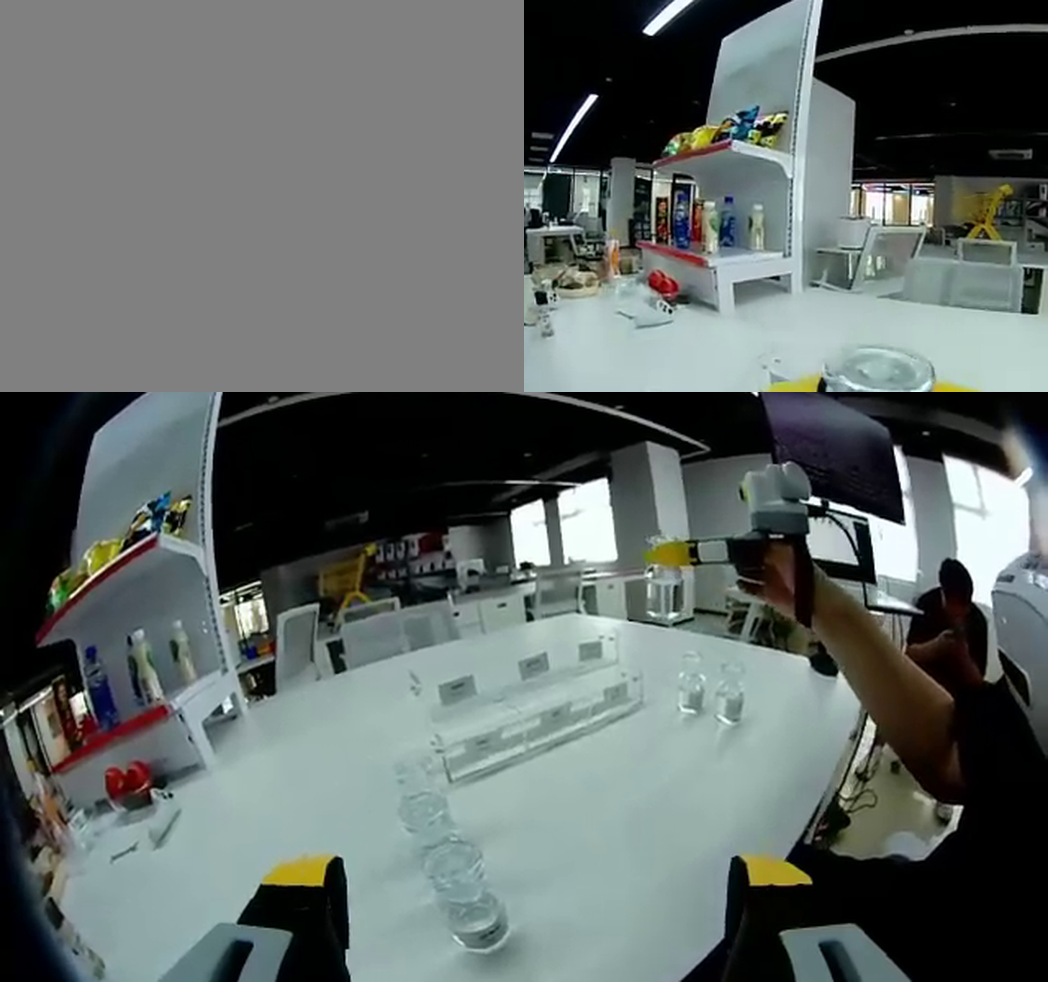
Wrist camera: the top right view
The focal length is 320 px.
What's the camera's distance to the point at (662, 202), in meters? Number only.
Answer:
1.42
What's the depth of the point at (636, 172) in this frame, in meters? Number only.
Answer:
8.50
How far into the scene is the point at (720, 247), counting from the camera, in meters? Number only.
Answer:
1.29
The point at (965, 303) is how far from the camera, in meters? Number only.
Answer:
0.94
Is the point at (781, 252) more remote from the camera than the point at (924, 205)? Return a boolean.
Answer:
false
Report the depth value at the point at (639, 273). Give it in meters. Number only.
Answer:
1.44
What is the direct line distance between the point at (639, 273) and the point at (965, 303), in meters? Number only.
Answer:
1.47
